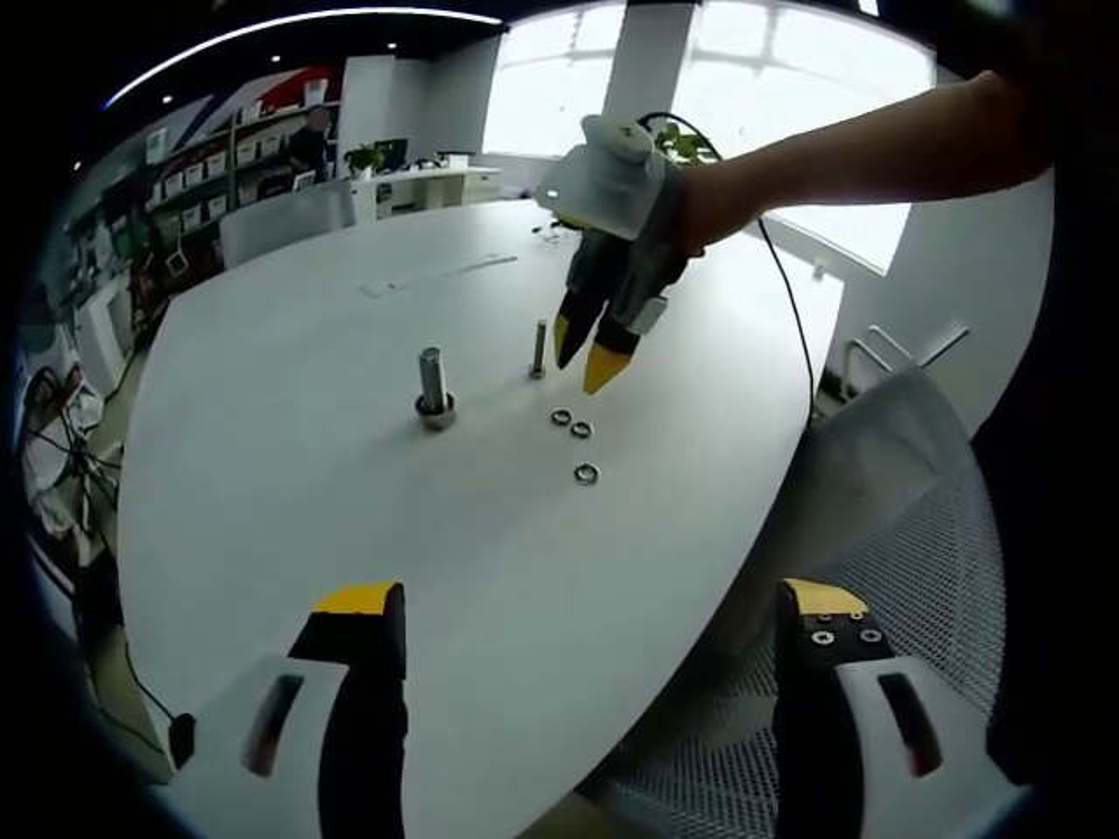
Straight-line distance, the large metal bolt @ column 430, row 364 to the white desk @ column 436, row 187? 135.2in.
